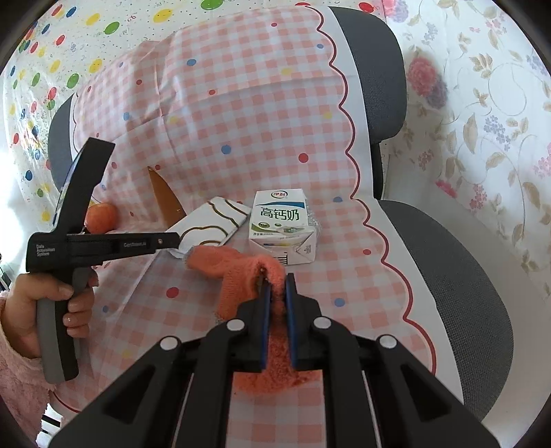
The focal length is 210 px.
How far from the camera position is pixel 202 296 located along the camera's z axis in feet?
0.630

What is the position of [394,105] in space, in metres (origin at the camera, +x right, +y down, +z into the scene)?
(0.183, -0.195, 0.245)

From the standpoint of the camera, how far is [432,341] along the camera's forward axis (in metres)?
0.118

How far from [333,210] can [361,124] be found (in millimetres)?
139

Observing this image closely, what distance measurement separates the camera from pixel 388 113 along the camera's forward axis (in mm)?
253

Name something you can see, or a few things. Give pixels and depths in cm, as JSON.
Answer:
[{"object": "orange glove", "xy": [238, 272], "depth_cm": 13.4}, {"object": "pink checked cloth", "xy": [241, 114], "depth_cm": 27.0}, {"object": "grey chair", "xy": [448, 262], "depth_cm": 17.4}, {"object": "milk carton", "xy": [281, 227], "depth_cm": 22.3}]

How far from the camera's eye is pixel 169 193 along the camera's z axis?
12.21 inches

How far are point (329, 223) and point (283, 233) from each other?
8.8 centimetres

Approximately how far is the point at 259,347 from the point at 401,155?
659 mm

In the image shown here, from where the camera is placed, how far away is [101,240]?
0.382ft

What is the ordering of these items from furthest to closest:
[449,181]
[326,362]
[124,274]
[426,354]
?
[449,181] > [124,274] > [426,354] > [326,362]

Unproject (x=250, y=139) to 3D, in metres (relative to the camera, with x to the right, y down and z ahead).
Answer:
(-0.037, -0.137, 0.292)

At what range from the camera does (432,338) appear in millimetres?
120

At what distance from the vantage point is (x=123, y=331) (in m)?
0.151

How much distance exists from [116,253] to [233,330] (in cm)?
12.2

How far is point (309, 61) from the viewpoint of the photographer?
0.231 m

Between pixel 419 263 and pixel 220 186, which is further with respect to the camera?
pixel 220 186

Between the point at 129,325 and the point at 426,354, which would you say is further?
the point at 129,325
